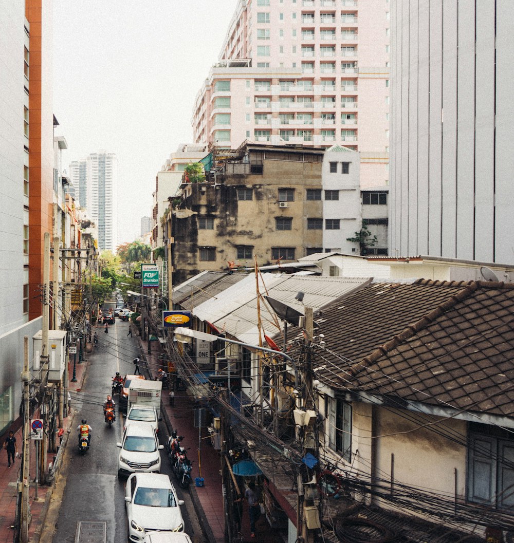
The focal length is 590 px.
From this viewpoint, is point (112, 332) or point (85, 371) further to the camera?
point (112, 332)

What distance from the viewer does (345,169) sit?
55094 millimetres

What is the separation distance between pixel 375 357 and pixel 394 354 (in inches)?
16.5

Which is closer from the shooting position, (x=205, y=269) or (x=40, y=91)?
(x=40, y=91)

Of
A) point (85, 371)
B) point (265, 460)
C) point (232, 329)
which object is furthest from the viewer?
point (85, 371)

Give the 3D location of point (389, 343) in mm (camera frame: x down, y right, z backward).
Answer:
(1619, 2988, -13203)

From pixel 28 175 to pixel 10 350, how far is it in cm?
1217

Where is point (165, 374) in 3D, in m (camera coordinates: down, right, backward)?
(7.30, -6.52, -41.69)

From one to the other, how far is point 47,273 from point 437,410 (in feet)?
58.6

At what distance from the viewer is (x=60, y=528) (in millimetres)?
19797

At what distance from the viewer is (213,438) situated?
27.0 metres

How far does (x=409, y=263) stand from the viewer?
25828 millimetres

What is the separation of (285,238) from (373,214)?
890 centimetres

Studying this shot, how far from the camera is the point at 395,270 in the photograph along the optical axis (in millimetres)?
27438

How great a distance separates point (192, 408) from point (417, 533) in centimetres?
2468

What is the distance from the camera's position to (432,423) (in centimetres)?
1145

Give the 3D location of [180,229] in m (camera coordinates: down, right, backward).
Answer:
(-3.71, -6.85, -52.34)

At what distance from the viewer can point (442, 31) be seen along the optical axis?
126 feet

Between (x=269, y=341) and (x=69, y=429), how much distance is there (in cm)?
2162

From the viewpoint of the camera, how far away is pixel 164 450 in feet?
96.6

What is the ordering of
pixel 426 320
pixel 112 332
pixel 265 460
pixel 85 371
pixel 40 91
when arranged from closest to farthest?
pixel 426 320
pixel 265 460
pixel 40 91
pixel 85 371
pixel 112 332

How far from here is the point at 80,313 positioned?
167 feet

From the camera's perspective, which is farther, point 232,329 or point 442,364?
point 232,329
